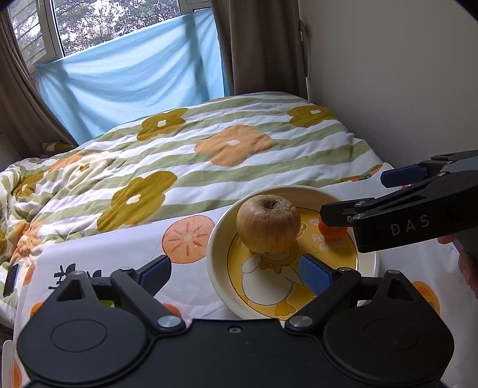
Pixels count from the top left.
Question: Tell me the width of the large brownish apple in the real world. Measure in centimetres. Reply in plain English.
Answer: I'd put it at 7 cm.

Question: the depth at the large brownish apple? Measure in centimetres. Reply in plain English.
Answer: Looks like 23 cm.

